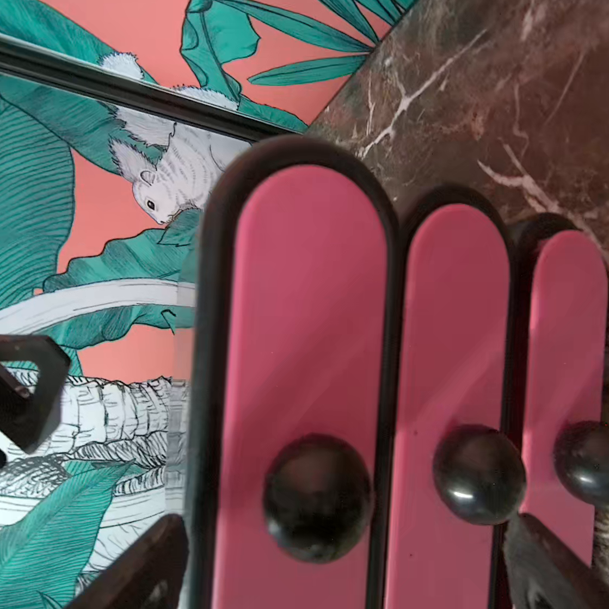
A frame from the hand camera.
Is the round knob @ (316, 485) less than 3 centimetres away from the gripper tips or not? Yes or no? yes
